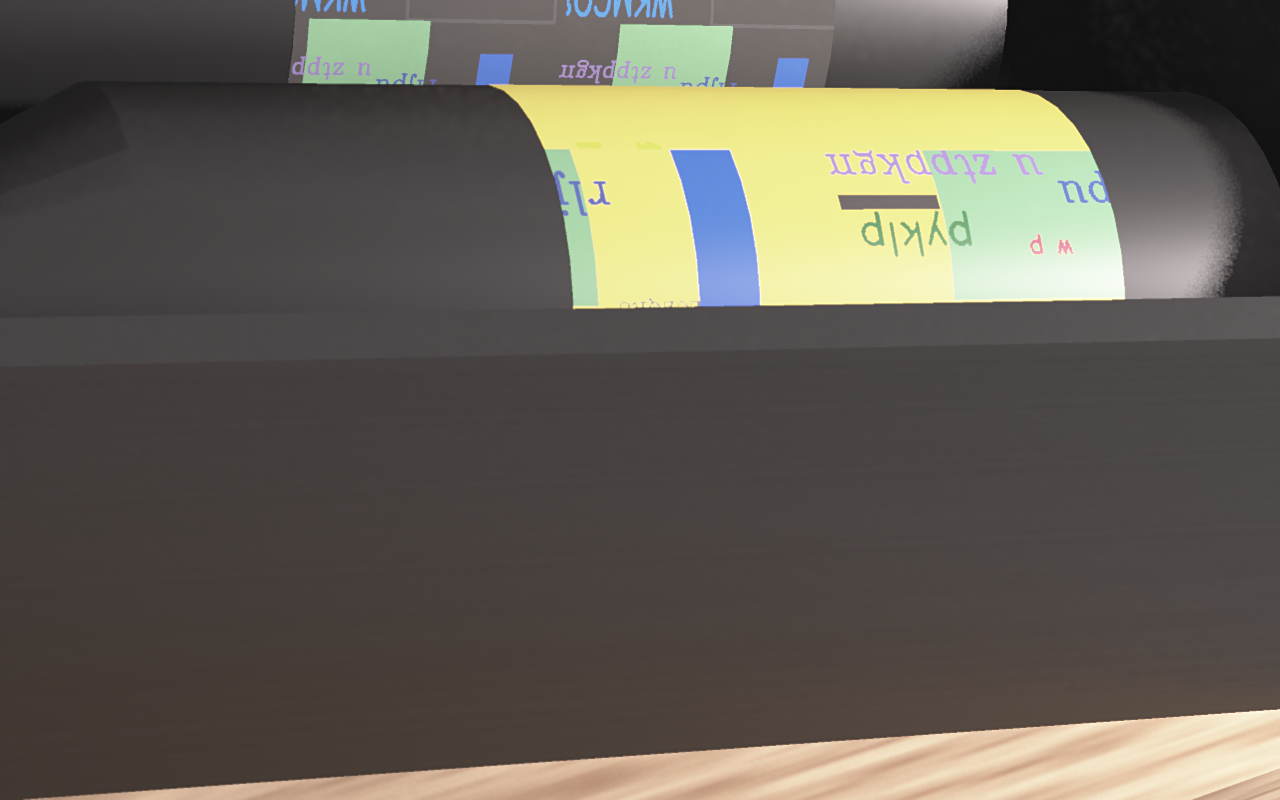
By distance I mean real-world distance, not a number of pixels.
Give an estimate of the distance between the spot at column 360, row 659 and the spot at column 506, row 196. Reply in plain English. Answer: They're about 8.7 cm apart.
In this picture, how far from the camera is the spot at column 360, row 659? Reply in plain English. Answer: Around 64.2 cm.
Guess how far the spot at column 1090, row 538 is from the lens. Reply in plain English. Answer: Close to 68.0 cm.
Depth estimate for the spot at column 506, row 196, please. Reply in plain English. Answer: The camera is 65.2 cm from the spot at column 506, row 196.
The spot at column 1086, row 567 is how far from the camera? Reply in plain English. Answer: Depth: 68.8 cm.
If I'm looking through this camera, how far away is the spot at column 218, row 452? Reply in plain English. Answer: 58.3 cm, roughly.
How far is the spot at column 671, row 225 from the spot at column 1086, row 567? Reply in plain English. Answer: It's about 10.4 cm.
